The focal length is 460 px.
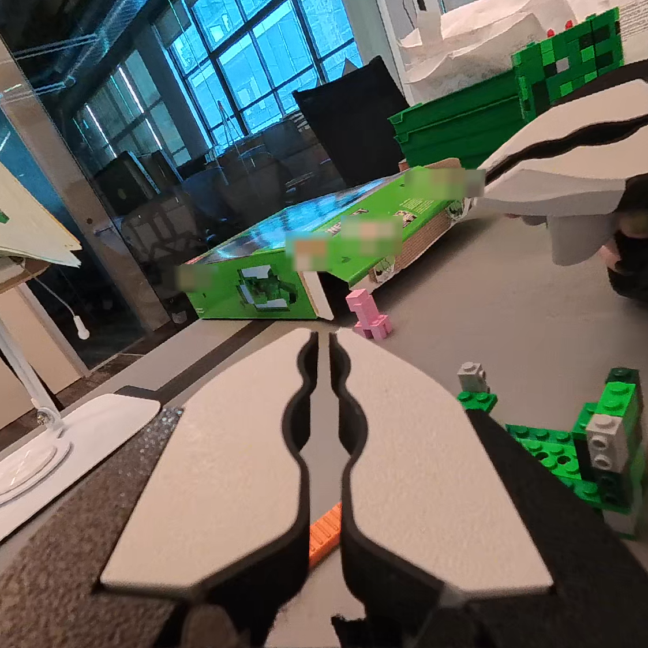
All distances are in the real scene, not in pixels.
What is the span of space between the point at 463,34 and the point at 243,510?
0.602 meters

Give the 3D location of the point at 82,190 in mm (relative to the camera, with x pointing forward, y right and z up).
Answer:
(3707, -1861, 1000)

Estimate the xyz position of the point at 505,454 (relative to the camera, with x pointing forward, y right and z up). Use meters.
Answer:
(0.083, 0.033, -0.024)

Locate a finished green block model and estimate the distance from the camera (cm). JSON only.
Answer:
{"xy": [568, 64], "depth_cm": 35.2}

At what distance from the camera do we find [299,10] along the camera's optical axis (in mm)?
4553

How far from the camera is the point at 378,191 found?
0.516 m

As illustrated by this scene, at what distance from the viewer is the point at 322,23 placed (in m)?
4.523

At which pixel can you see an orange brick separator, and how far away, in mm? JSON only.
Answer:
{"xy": [325, 541], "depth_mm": 194}

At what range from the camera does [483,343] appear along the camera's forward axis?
0.303 m

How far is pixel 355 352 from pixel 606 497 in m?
0.102

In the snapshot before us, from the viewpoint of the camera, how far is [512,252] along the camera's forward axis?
41.6cm

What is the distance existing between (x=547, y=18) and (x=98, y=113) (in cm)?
574.5

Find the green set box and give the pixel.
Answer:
[310,257]

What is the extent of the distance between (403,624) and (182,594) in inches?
1.35

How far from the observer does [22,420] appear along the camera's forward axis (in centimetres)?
324.6

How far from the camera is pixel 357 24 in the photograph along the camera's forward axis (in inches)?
165.89

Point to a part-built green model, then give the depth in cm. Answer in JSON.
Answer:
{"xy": [610, 448], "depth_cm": 13.6}

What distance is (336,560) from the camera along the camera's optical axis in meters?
0.191
